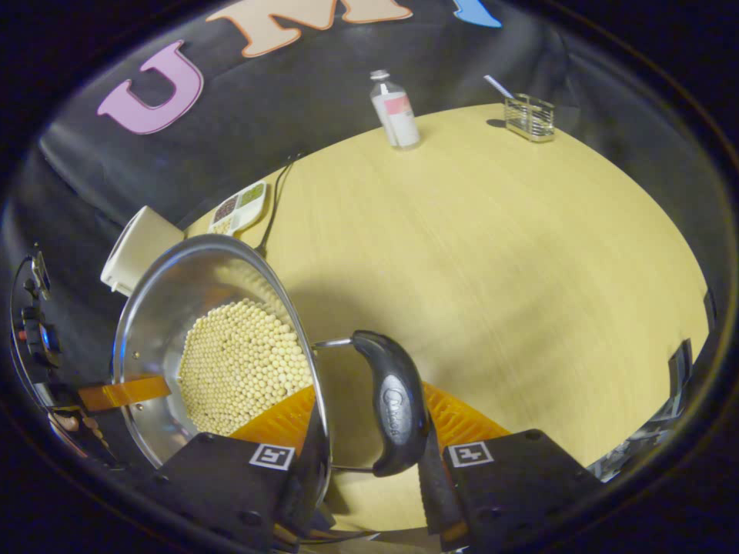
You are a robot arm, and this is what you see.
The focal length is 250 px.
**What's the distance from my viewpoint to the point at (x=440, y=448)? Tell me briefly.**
Maybe 6.9 cm.

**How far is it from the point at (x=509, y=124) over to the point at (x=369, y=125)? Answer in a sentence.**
It comes to 33.6 cm.

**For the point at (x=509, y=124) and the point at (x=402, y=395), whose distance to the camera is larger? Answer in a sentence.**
The point at (x=509, y=124) is further away.

